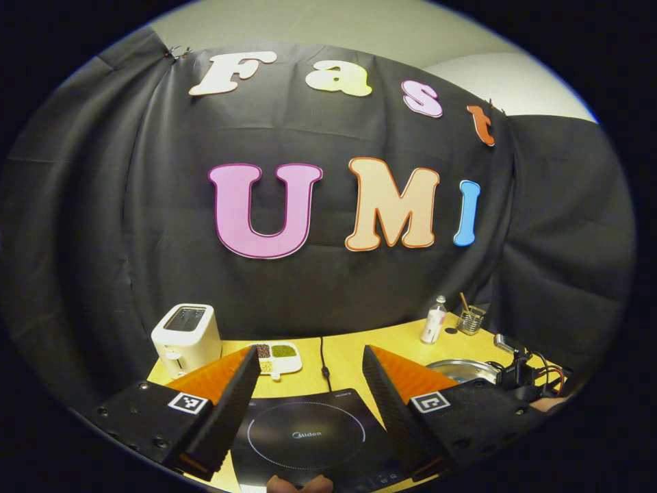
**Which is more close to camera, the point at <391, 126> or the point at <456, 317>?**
Pretty sure it's the point at <391, 126>.

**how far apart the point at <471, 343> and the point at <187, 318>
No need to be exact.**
I'd say 90 centimetres.

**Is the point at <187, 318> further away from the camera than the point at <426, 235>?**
no

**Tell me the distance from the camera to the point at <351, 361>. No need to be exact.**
The camera is 54 centimetres from the point at <351, 361>.

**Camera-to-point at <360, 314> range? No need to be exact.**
Looks like 70 centimetres.

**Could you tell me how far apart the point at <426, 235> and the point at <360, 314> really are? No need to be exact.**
I'd say 37 centimetres.

